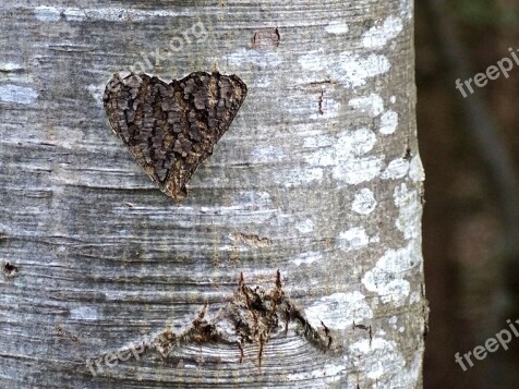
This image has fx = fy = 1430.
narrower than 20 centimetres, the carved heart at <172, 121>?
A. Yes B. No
A.
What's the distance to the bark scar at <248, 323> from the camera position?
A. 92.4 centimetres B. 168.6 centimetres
A.
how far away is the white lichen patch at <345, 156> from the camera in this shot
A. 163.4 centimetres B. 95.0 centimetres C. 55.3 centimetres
B.
